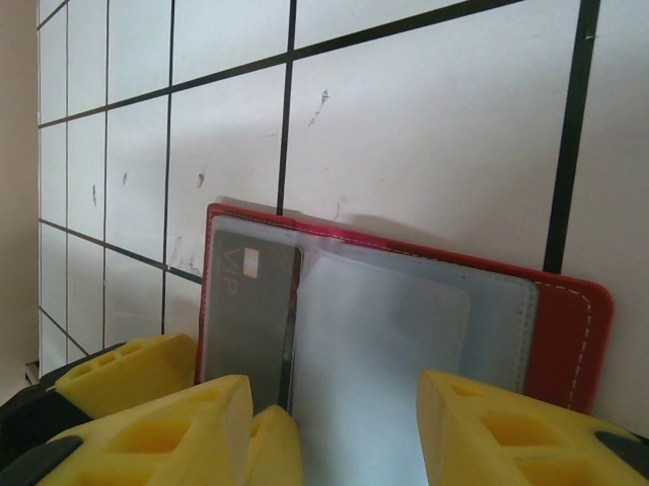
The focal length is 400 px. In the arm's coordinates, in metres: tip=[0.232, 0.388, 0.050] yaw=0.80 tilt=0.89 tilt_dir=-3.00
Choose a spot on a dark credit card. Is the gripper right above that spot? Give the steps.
Dark credit card: pixel (256, 272)
Where the gripper would land: (405, 368)
Error right in the image ≈ -0.065 m
Error up in the image ≈ 0.027 m
Image right, in the arm's axes = (cos(yaw), sin(yaw)) = (cos(0.80), sin(0.80)) = (0.697, 0.717)
Image up, in the arm's axes = (-sin(yaw), cos(yaw)) = (-0.717, 0.697)
Move = error right × image right + error up × image up = -0.065 × (0.697, 0.717) + 0.027 × (-0.717, 0.697) = (-0.065, -0.028) m
New position = tip + move = (0.232, 0.388) + (-0.065, -0.028) = (0.167, 0.360) m
Length of the move = √((-0.065)² + (-0.028)²) = 0.071 m
Lined up (within 0.02 m)? 0.071 ≥ 0.02, so no
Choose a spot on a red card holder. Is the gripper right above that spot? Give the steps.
Red card holder: pixel (575, 308)
Where the gripper would land: (405, 368)
Error right in the image ≈ 0.041 m
Error up in the image ≈ 0.019 m
Image right, in the arm's axes = (cos(yaw), sin(yaw)) = (cos(0.80), sin(0.80)) = (0.697, 0.717)
Image up, in the arm's axes = (-sin(yaw), cos(yaw)) = (-0.717, 0.697)
Move = error right × image right + error up × image up = 0.041 × (0.697, 0.717) + 0.019 × (-0.717, 0.697) = (0.015, 0.043) m
New position = tip + move = (0.232, 0.388) + (0.015, 0.043) = (0.247, 0.431) m
Length of the move = √(0.015² + 0.043²) = 0.046 m
Lined up (within 0.02 m)? 0.046 ≥ 0.02, so no
